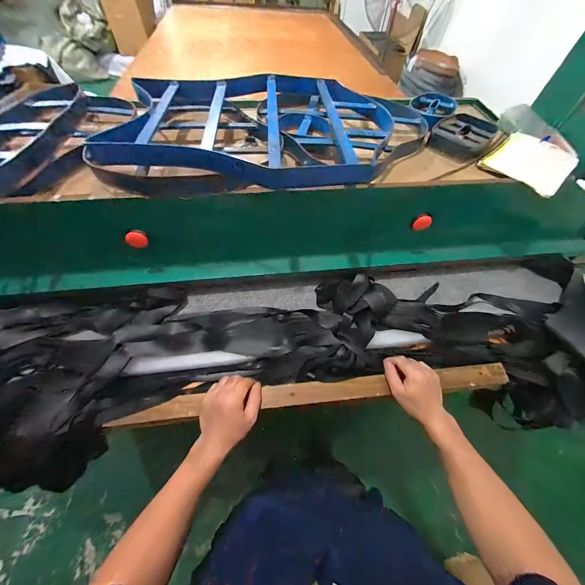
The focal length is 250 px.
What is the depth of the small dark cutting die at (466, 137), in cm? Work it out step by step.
Opposite edges: (433, 126), (489, 147)
Physical size ≈ 13.3 cm
Size in pixels = √((489 - 433)² + (147 - 126)²) = 60 px
Depth = focal length · physical size / size in pixels = 250 · 13.3 / 60 = 55.4 cm
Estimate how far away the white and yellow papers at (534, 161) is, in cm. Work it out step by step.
Opposite edges: (477, 165), (578, 160)
Physical size ≈ 21.4 cm
Size in pixels = √((578 - 477)² + (165 - 160)²) = 101 px
Depth = focal length · physical size / size in pixels = 250 · 21.4 / 101 = 53.0 cm
